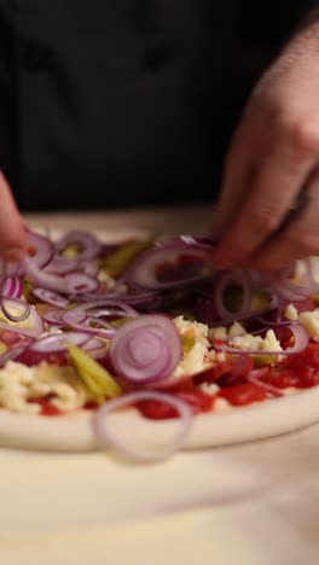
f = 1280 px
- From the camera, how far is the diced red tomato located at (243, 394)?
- Maybe 66.3 centimeters.
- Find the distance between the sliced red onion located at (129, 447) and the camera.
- That's 62.7 centimeters.
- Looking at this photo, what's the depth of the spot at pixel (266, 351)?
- Estimated at 68.5 centimeters.
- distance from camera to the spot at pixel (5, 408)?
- 64.5 centimeters from the camera.
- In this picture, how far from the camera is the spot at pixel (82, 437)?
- It's about 63.0 centimeters away.
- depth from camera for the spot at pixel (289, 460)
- It's 64.5 centimeters away.
